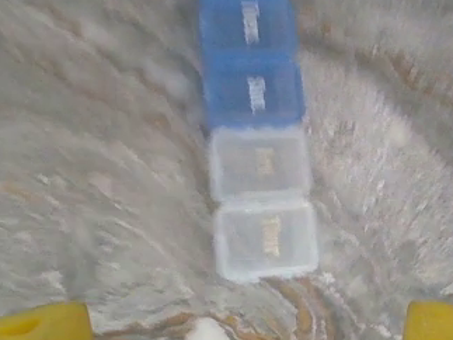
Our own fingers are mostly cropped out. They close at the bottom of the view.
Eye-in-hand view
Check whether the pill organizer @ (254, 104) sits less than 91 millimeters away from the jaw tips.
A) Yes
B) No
B)
